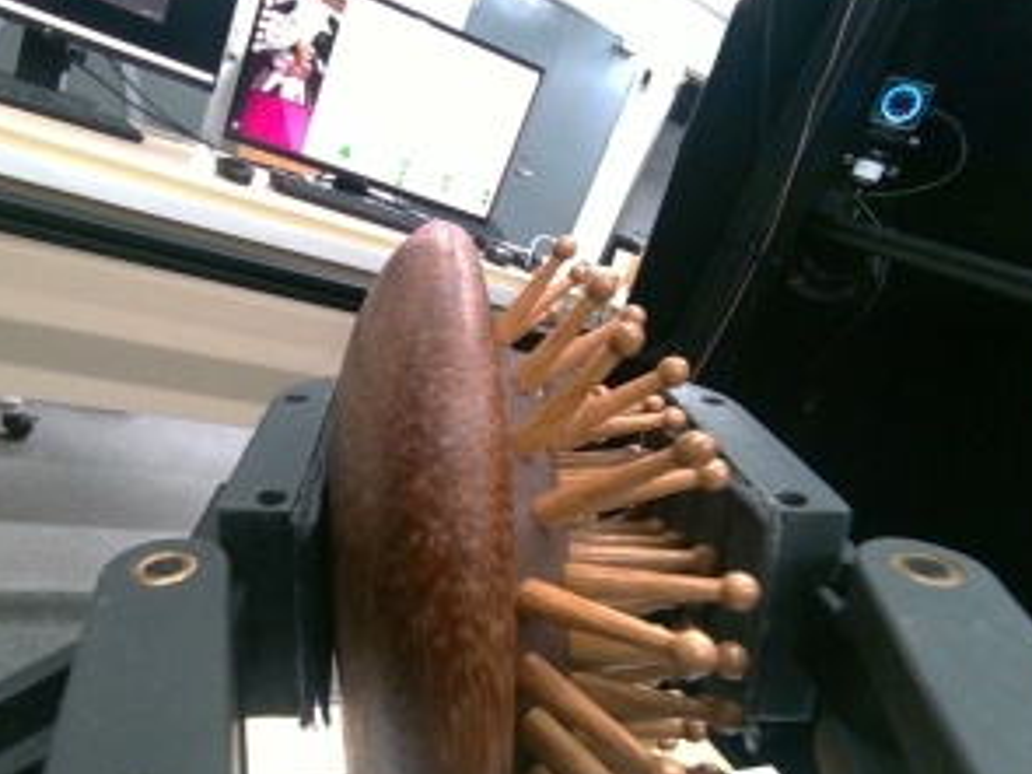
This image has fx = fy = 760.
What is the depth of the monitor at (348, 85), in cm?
159.5
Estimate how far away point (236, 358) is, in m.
1.336
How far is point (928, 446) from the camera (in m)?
1.191
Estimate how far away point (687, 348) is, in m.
1.321
